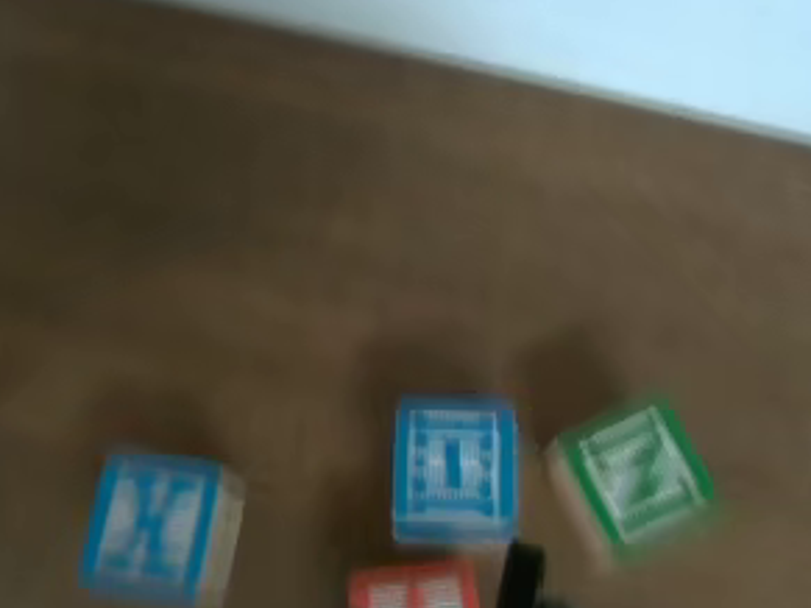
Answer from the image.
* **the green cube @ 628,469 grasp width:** 3.4 centimeters
